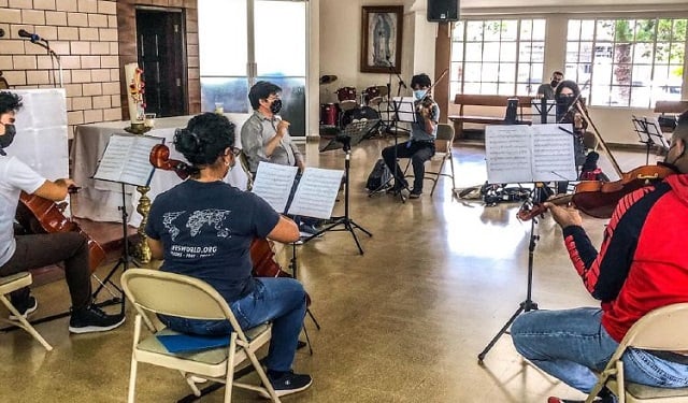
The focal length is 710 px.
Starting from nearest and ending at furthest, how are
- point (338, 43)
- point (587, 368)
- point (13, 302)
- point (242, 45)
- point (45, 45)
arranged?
1. point (587, 368)
2. point (13, 302)
3. point (45, 45)
4. point (242, 45)
5. point (338, 43)

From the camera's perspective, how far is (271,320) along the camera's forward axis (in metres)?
2.68

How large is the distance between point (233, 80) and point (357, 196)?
3918 mm

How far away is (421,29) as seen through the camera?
11.6 m

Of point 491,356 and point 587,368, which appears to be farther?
point 491,356

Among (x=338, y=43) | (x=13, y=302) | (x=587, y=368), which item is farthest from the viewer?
(x=338, y=43)

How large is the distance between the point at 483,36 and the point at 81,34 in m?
7.06

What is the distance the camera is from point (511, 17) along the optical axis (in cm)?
1145

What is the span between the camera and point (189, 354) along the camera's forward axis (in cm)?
236

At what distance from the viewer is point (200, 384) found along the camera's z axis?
9.98ft

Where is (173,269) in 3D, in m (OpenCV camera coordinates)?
(-0.60, 0.24, 2.49)

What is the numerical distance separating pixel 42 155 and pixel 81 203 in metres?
0.60

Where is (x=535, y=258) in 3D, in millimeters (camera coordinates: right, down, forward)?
(1351, 401, 4996)

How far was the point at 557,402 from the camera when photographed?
2.73m

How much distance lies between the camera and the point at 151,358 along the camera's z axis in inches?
93.1

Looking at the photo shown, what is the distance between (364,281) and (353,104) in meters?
7.38

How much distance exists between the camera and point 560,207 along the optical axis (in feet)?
8.20

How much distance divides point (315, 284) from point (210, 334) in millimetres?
1954

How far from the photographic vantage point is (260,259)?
119 inches

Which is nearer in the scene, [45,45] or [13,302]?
[13,302]

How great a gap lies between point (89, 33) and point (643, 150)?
7.94 metres

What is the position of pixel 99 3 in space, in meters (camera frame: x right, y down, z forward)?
(-2.41, -1.95, 7.00)
